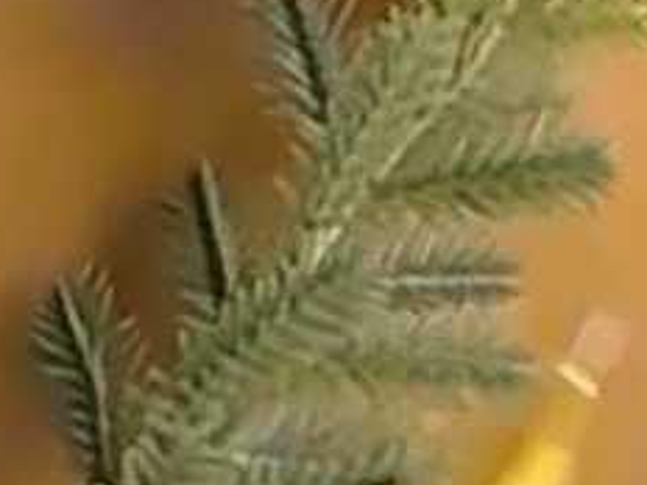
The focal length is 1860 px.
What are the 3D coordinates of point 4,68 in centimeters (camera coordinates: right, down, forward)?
(-4.0, -2.2, 23.3)

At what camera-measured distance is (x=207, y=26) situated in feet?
0.769

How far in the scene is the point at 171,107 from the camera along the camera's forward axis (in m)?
0.230

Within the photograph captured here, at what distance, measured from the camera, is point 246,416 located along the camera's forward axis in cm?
20.7

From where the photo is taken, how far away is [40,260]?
0.224 metres

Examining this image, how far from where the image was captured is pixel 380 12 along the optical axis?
22.1cm

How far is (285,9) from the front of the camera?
22.4cm

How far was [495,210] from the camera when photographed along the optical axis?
0.705ft

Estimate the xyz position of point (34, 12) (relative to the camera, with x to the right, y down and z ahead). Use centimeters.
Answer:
(-3.7, -2.9, 23.5)

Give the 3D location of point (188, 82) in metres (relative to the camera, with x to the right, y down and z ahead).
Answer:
(-0.017, -0.020, 0.231)

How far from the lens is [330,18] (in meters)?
0.222

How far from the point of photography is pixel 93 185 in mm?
227
